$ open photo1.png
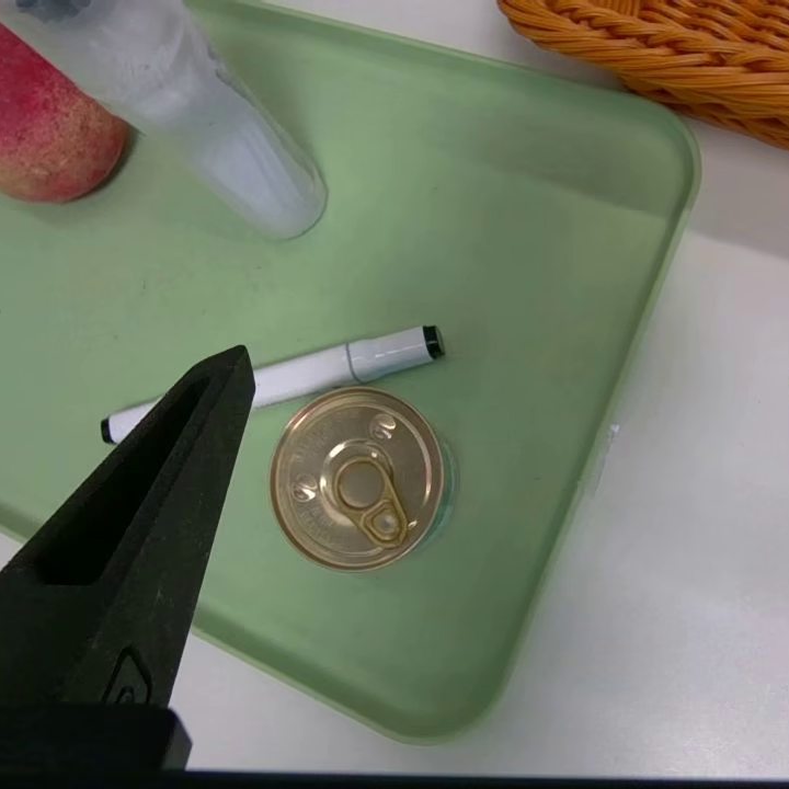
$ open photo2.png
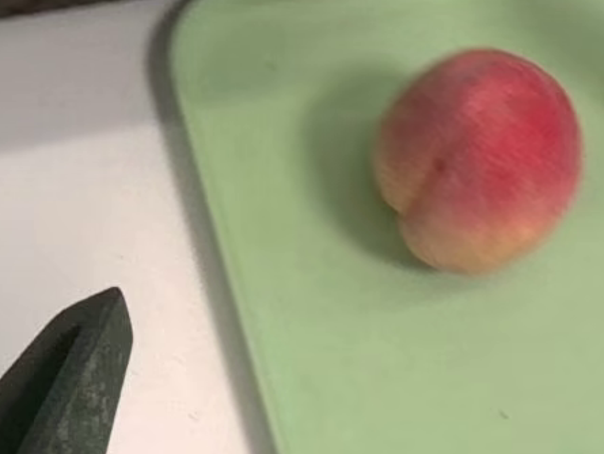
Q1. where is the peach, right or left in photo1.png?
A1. left

